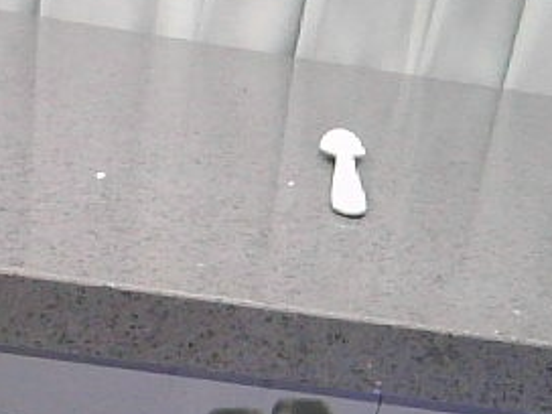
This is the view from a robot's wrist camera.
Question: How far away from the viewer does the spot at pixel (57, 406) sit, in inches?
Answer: 19.7 in

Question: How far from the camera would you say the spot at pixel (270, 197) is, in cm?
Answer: 62.4 cm

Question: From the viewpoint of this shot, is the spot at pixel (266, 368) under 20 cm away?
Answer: no

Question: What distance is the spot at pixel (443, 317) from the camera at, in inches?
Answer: 19.4 in

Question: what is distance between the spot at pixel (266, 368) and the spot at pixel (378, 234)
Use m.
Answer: 0.141 m

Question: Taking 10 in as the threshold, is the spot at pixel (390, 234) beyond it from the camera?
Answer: yes

